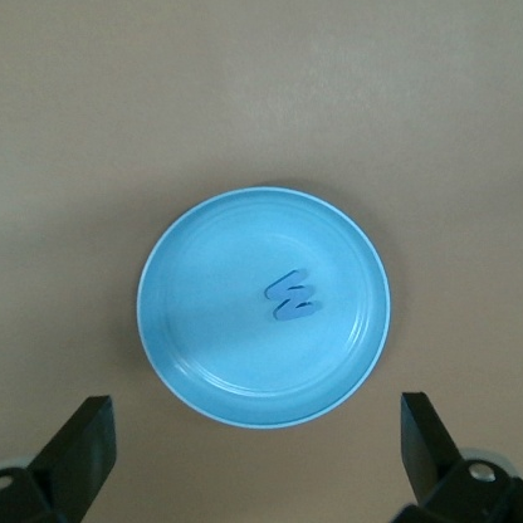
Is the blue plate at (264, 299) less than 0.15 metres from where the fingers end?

No

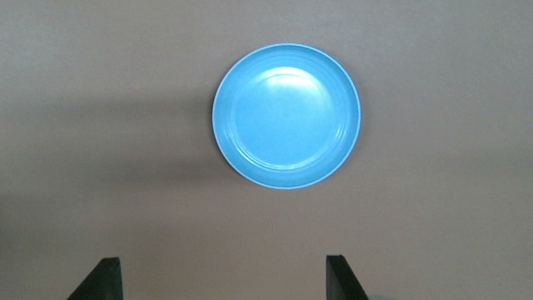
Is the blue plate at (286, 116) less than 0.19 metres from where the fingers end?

No

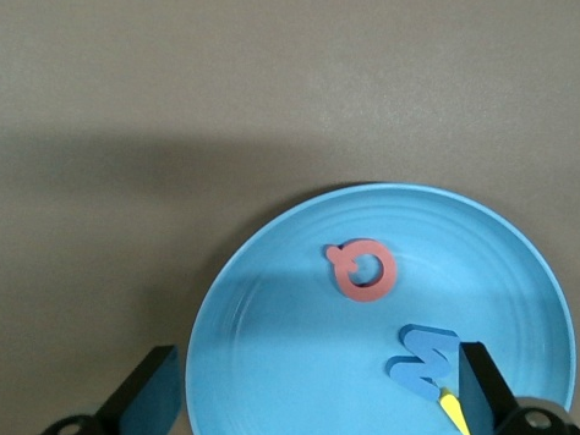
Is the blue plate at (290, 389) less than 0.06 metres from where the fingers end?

No

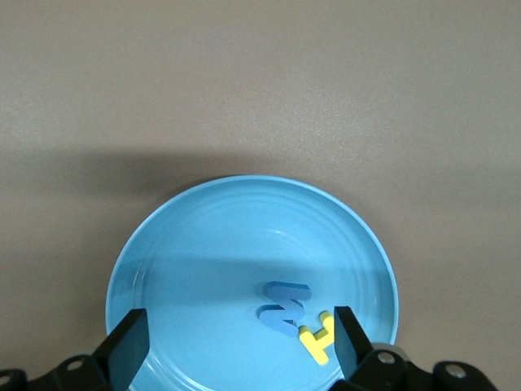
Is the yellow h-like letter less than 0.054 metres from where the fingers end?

No

